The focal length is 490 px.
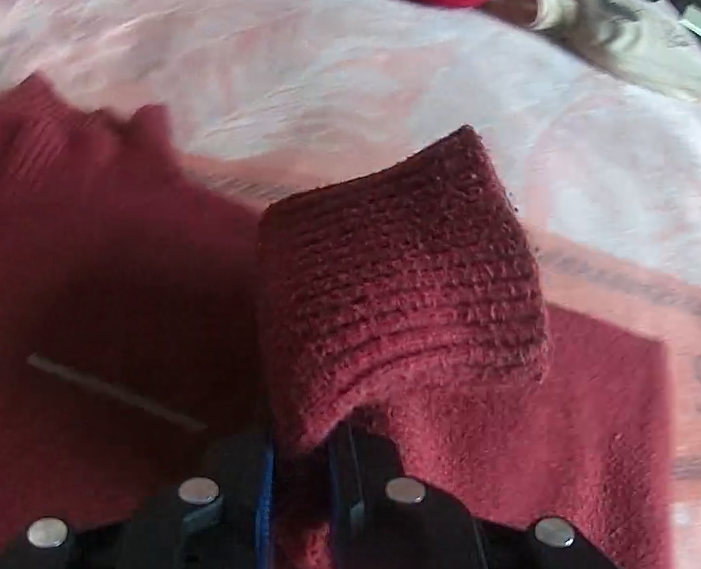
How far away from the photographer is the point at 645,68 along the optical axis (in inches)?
15.27

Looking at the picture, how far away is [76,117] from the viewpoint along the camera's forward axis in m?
0.226

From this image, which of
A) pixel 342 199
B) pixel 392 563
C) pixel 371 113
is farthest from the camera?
pixel 371 113

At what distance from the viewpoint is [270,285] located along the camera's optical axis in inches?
4.89

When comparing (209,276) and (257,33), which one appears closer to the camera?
(209,276)

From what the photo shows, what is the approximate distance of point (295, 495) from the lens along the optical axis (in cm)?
10.6

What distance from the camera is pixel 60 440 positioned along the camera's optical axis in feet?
0.467

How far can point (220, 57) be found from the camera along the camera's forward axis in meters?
0.292

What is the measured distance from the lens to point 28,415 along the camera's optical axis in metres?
0.144

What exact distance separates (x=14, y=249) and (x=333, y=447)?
17.4cm

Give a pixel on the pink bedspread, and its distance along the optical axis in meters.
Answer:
(375, 47), 0.321 meters

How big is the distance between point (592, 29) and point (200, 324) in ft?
1.399

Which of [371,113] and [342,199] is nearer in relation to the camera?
[342,199]

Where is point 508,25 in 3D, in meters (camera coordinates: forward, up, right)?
(0.383, 0.234, 0.150)

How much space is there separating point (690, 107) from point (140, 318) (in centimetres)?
53.2

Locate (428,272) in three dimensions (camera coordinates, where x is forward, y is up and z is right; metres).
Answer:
(0.120, 0.003, 0.020)

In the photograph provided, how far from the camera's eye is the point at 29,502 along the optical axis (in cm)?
12.9

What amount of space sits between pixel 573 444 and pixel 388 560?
0.125m
